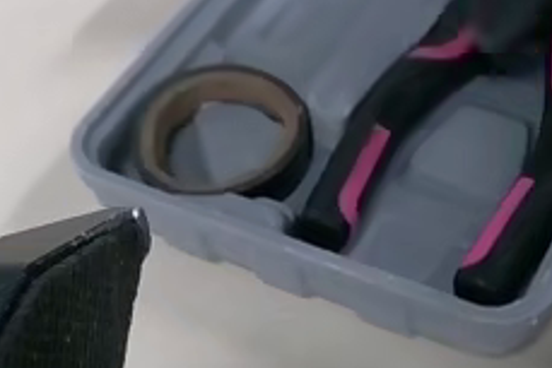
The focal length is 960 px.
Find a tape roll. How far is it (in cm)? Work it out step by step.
Position in the image: (244, 85)
Edges: (133, 126), (309, 134)
Size in pixels = √((309 − 133)² + (134 − 126)²) = 176 px
True size ≈ 4.5 cm
Depth = focal length × true size / size in pixels = 960 × 4.5 / 176 = 24.5 cm
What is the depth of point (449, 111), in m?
0.249
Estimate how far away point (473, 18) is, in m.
0.254
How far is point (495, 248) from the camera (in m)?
0.213
